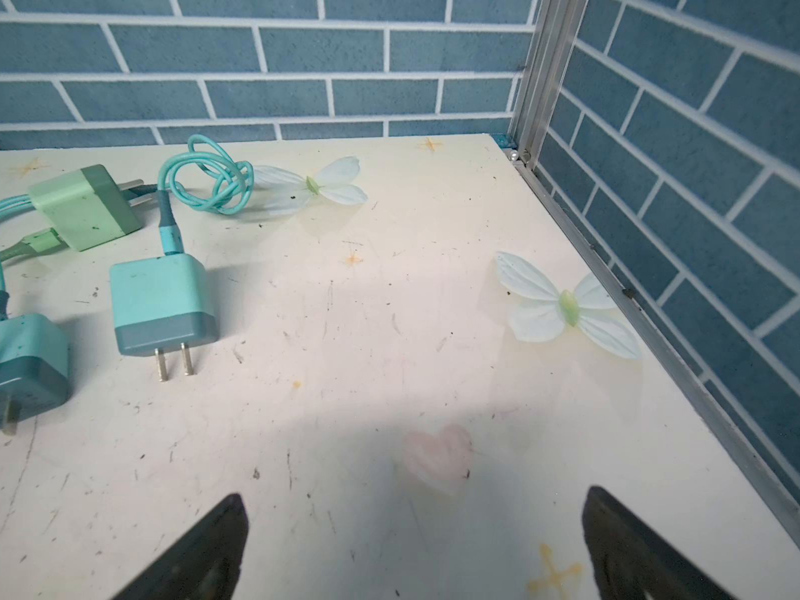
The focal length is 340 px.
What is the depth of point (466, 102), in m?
0.409
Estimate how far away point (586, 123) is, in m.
0.354
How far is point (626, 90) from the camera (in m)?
0.303
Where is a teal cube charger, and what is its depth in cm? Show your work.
Location: (163, 309)
Edges: (153, 258), (170, 350)
Span in pixels = sqrt((170 - 153)**2 + (350 - 258)**2) = 94 px
Actual span ~ 4.8 cm
Depth = focal length * actual span / span in pixels = 340 * 4.8 / 94 = 17.4 cm
